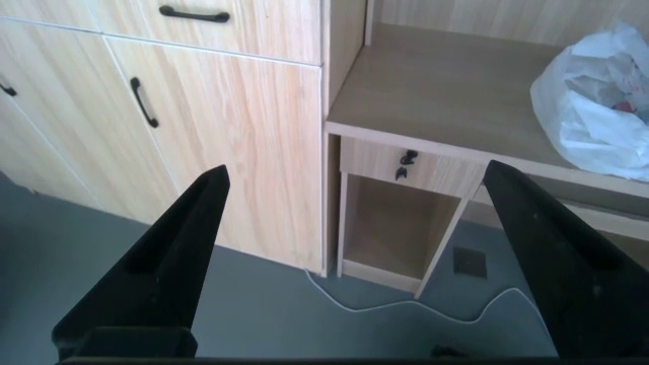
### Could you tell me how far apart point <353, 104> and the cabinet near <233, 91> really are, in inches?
8.6 inches

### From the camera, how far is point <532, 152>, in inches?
21.3 inches

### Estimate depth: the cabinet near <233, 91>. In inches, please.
23.5 inches

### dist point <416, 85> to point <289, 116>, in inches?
10.4 inches

